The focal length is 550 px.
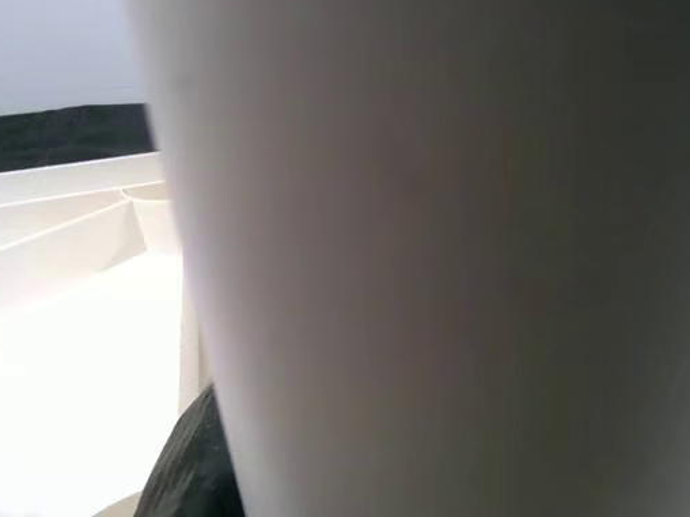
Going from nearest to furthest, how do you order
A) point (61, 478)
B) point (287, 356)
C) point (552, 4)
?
1. point (552, 4)
2. point (287, 356)
3. point (61, 478)

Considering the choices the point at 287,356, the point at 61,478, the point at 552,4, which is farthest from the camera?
the point at 61,478

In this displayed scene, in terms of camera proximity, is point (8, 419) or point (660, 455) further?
point (8, 419)

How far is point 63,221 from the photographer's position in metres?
0.289

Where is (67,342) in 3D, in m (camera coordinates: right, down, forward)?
(-0.130, 0.040, 0.265)

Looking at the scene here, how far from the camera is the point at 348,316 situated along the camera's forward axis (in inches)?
1.96

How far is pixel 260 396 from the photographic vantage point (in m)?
0.062

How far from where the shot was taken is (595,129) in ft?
0.124

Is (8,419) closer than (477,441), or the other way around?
(477,441)

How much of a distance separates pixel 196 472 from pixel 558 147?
0.052 metres

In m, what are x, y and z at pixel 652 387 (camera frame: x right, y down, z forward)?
(0.029, 0.012, 0.050)

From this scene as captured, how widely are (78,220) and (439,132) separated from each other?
289 millimetres

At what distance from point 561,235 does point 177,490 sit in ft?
0.162

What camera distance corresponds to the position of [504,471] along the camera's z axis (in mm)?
52

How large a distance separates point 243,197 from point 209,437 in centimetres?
3.2

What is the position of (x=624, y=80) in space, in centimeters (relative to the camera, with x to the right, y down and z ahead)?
(1.9, -1.2, 3.7)

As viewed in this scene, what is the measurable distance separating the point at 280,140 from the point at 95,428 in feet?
0.718

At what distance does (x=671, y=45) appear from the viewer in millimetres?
36

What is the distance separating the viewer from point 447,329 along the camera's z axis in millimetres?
46

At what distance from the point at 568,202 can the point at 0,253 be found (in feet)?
1.008

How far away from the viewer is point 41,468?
21.5 cm

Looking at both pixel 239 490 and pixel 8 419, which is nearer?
pixel 239 490

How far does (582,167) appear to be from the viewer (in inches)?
1.54
